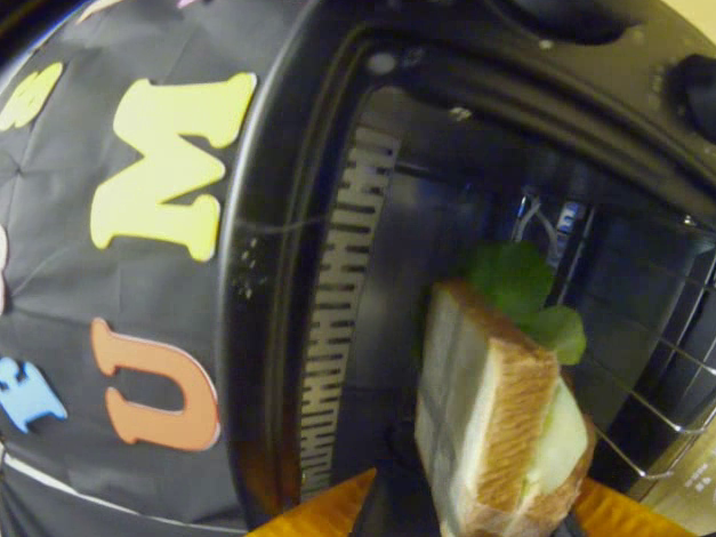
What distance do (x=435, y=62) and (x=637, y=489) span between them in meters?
0.21

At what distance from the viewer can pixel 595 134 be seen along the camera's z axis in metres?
0.08

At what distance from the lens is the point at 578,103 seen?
71mm

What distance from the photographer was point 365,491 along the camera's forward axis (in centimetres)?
10.7

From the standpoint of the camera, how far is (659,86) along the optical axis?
0.204 feet

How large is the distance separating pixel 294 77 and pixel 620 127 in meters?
0.08

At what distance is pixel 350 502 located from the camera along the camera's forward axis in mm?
99

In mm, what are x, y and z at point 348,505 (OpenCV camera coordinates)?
(-8, 85, 98)

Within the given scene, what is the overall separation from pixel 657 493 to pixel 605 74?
20.2 centimetres

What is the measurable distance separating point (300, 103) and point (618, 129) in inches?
3.01

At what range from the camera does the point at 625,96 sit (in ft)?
0.22

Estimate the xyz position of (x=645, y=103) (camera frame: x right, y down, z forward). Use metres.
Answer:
(0.066, -0.055, 0.066)

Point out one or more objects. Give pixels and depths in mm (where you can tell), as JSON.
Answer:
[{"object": "sandwich", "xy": [492, 425]}, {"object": "open toaster oven", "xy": [448, 59], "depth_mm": 68}]

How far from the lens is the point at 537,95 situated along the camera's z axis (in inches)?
2.82

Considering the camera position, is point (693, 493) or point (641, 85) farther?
point (693, 493)

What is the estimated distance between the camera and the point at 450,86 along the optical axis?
0.239ft
